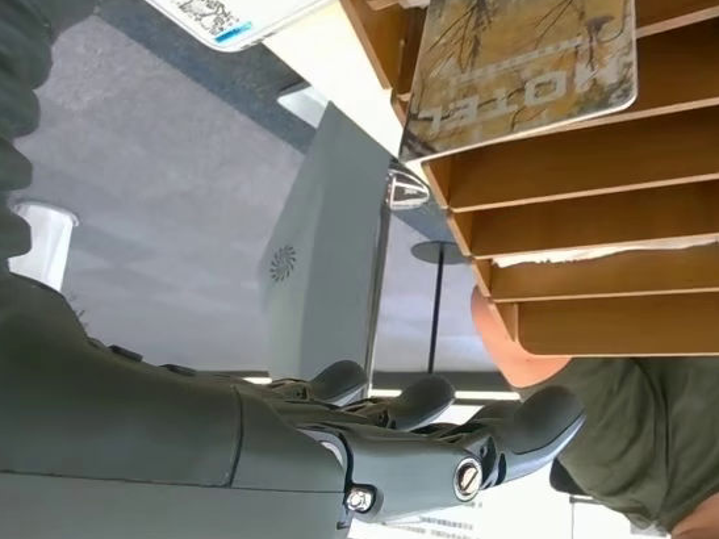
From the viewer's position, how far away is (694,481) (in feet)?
1.915

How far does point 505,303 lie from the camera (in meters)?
0.230

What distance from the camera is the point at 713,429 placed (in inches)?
22.74

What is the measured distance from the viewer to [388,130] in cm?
32.9

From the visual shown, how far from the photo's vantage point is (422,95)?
130mm

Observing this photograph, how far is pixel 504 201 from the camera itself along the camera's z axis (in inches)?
7.16
